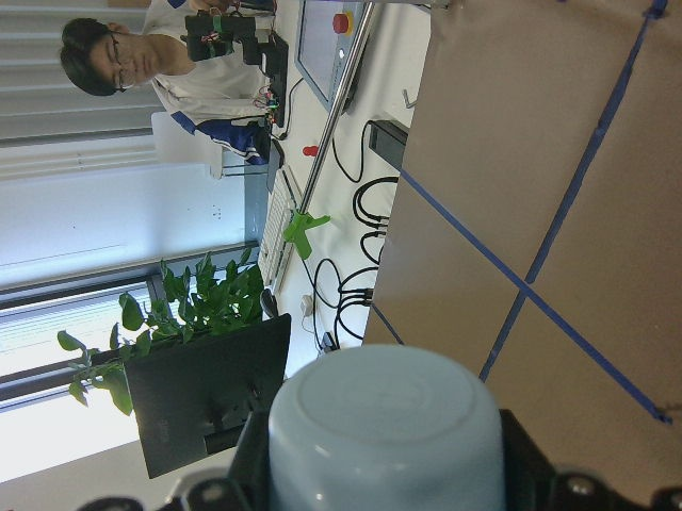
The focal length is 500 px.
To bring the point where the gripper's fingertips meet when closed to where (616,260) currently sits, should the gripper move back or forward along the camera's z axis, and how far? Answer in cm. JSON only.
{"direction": "forward", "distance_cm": 23.5}

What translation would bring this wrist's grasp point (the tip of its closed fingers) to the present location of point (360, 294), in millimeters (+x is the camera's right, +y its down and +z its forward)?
(19, 12, 727)

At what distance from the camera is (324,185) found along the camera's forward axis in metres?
1.054

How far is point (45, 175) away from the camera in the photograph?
10.769ft

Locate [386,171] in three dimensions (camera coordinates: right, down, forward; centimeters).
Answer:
(7.1, -13.8, 81.5)

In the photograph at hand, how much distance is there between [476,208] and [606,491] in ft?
1.463

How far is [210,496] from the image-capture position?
0.346 ft

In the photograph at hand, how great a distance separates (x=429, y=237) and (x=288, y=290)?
2.804ft

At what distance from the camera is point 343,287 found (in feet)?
3.293

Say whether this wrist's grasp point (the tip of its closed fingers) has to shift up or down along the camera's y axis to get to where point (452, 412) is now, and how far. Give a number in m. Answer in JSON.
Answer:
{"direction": "up", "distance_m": 0.021}

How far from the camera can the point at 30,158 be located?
10.436 feet

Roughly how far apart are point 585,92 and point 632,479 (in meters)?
0.327

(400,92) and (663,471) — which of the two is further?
(400,92)

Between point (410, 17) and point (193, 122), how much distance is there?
1.053m

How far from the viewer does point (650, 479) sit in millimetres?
405

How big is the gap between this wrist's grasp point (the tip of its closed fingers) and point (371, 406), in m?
0.049

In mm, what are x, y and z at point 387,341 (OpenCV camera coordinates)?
(69, 133, 772)

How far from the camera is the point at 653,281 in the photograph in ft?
1.217

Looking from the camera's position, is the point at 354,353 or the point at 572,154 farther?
the point at 572,154

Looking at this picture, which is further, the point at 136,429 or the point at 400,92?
the point at 136,429

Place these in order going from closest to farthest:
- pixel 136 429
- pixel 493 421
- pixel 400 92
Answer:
pixel 493 421
pixel 400 92
pixel 136 429

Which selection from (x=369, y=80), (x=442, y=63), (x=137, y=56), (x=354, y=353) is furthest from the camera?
(x=137, y=56)

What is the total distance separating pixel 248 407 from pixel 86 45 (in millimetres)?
993

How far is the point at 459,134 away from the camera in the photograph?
0.533m

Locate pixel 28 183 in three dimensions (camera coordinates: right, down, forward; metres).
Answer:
(-2.085, -0.477, 3.268)

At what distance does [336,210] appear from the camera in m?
1.023

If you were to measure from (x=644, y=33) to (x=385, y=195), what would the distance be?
0.495 meters
